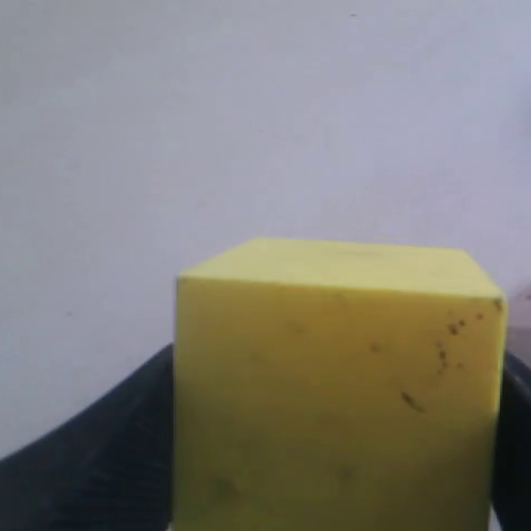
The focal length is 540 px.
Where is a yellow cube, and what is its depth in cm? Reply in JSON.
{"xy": [336, 364], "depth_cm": 9.0}
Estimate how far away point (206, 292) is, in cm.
9.1
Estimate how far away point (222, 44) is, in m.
0.32
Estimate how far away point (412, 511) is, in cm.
6.1
